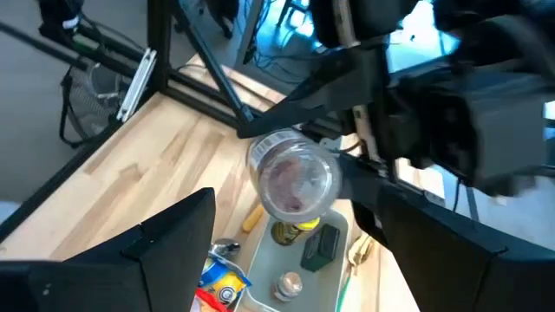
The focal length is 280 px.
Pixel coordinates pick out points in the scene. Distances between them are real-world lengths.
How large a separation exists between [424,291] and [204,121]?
1.961ft

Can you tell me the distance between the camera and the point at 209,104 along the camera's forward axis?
649mm

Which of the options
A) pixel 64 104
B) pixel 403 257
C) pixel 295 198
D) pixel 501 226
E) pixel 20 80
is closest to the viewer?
pixel 403 257

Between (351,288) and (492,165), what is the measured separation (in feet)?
1.502

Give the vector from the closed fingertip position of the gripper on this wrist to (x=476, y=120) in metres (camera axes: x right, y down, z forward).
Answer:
(0.080, -0.034, 0.017)

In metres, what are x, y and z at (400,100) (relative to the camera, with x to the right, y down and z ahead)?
(0.075, -0.032, 0.169)

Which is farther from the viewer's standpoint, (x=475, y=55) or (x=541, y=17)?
(x=475, y=55)

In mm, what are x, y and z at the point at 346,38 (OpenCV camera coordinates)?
(42, -69, 169)

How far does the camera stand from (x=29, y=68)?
1.527 metres

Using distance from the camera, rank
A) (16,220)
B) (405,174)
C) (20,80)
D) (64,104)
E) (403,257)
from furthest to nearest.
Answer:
(20,80) → (64,104) → (405,174) → (16,220) → (403,257)

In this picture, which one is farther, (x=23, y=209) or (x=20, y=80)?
(x=20, y=80)

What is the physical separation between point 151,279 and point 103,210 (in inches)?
18.57

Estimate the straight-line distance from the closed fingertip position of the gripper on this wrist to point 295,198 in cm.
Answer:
2.3

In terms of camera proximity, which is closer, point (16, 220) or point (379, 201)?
point (379, 201)

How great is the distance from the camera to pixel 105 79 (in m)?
1.076

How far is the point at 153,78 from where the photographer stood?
60.5 centimetres

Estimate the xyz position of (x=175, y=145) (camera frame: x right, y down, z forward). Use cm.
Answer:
(-20.3, -1.8, 57.1)

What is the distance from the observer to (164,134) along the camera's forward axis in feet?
1.892

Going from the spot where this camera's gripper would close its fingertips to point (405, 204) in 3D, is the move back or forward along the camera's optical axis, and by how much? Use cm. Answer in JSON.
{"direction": "back", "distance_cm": 2.1}

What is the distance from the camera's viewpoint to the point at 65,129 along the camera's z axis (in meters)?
1.310

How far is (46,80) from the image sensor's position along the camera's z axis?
1.517 meters

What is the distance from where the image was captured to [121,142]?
535 millimetres

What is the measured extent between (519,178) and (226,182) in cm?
48.0

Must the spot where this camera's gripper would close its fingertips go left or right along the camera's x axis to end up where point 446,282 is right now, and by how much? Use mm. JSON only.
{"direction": "right", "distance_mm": 33}

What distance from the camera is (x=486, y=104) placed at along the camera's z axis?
4.95 inches

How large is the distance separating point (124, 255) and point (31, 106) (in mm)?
1817

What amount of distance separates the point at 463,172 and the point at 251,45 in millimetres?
1727
